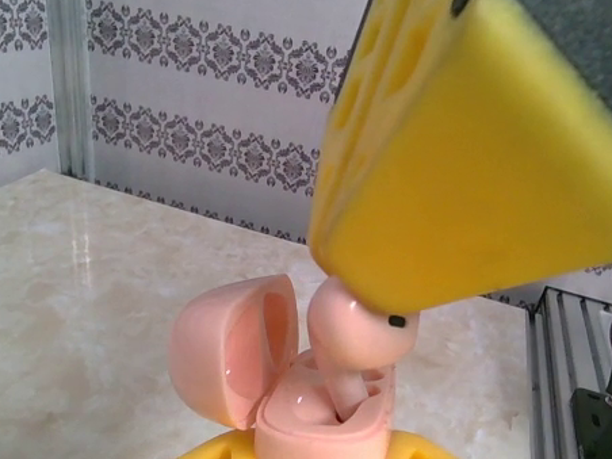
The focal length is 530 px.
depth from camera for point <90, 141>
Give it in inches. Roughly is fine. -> About 34 in.
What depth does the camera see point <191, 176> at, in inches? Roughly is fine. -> About 32 in.
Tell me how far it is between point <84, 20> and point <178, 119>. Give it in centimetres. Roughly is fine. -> About 19 cm.
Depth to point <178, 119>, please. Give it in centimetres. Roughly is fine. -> About 79 cm.
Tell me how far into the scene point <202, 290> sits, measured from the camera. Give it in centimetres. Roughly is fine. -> About 58 cm.
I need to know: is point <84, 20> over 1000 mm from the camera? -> No.
